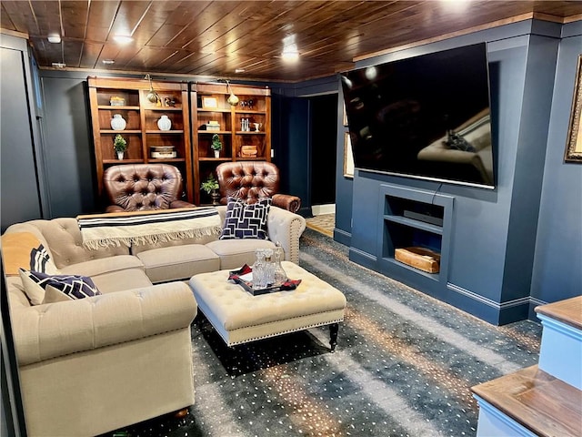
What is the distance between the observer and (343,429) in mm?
2059

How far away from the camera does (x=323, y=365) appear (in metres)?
2.65

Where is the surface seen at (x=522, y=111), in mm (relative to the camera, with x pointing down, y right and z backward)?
(-769, 1666, -2910)

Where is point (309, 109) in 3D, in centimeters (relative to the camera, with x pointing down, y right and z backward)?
(-179, 31, -668)

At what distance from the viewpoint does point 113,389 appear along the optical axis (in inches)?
74.8

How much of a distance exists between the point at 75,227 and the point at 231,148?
2.84 m

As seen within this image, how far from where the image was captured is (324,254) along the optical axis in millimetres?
5113

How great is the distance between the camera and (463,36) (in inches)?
127

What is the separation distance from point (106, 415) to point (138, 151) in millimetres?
4208

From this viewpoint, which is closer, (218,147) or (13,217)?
(13,217)

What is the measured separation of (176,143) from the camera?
568 cm

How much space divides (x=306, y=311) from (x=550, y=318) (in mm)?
1362

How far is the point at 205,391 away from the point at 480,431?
1.47 metres

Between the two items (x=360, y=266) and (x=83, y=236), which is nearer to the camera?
(x=83, y=236)

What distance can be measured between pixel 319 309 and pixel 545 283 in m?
1.91

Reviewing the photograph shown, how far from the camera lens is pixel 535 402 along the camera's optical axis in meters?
1.61

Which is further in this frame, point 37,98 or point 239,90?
point 239,90

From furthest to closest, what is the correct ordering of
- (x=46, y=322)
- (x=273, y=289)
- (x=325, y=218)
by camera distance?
(x=325, y=218)
(x=273, y=289)
(x=46, y=322)

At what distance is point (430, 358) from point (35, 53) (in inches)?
176

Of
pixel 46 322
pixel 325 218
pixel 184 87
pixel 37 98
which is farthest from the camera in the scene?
pixel 325 218

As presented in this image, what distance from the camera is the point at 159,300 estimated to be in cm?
192

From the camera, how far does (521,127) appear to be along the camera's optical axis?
9.62 ft

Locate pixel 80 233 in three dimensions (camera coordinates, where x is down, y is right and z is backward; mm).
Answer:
(129, -1812, -3479)
